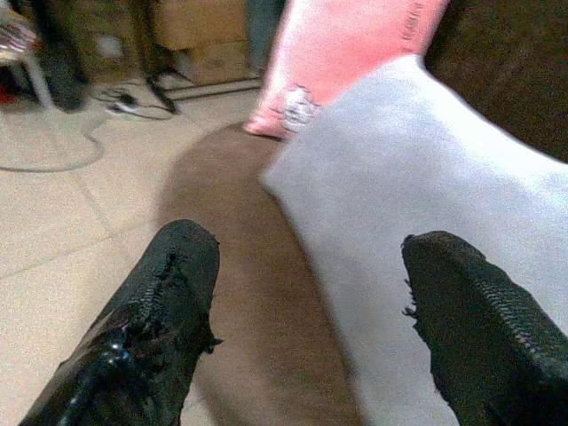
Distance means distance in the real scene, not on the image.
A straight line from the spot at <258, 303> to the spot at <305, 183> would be 15.1 centimetres long.
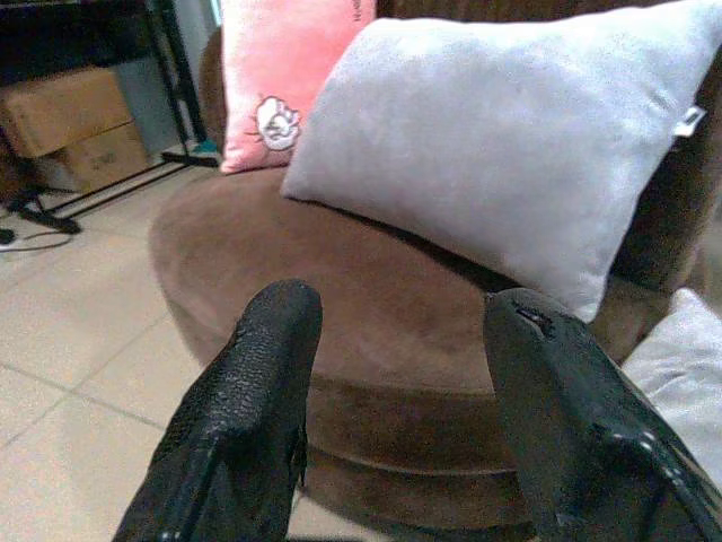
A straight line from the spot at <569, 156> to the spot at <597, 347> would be 33.5 centimetres long.
